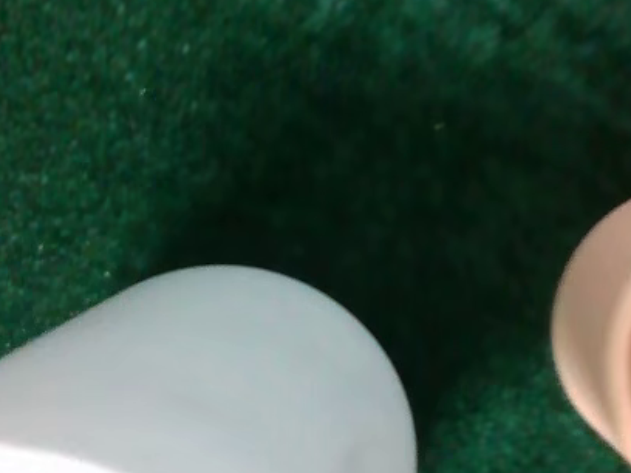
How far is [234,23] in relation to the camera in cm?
17.6

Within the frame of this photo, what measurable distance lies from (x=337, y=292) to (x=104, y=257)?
0.04 metres

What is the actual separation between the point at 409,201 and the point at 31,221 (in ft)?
0.23

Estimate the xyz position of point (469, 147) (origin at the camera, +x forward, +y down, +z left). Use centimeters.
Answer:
(17.9, -1.7, -3.0)

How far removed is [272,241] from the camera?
0.593 ft

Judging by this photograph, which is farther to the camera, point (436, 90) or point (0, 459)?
point (436, 90)

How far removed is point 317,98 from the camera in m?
0.18

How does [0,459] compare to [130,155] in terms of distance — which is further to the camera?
[130,155]

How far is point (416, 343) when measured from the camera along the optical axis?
18.4cm

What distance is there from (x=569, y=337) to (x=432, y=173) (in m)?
0.04

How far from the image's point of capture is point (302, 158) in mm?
179

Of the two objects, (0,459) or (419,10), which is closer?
(0,459)

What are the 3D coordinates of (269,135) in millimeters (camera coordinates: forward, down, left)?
(178, -19, 9)

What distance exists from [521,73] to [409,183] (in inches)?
1.17

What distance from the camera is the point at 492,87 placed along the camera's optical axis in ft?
0.58

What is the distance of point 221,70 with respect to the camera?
0.581 feet

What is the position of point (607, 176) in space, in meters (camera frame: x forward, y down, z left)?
(0.180, -0.012, -0.057)

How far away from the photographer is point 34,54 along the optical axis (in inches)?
6.96

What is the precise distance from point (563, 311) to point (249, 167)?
0.214 feet

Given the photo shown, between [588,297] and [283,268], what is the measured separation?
0.06 metres

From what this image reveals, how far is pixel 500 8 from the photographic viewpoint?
0.18m
